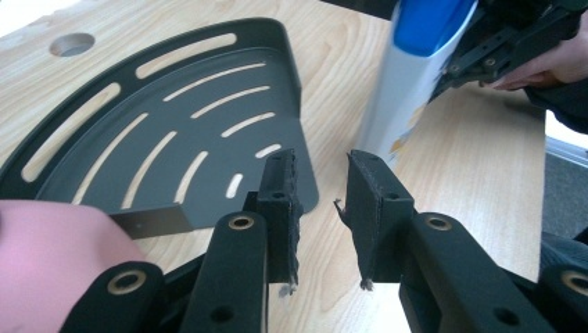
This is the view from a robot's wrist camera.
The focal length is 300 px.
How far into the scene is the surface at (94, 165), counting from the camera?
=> 258 mm.
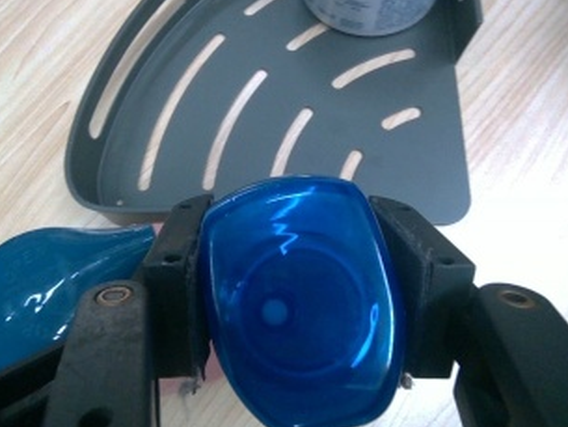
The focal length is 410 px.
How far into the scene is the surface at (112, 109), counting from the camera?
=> 248 mm.
